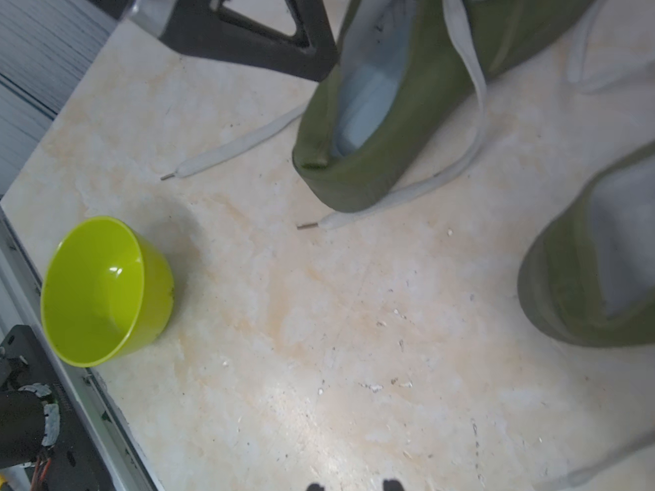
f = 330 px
Estimate depth: the lime bowl.

around 0.308 m

Could you tell me the width of the lime bowl?

around 0.111 m

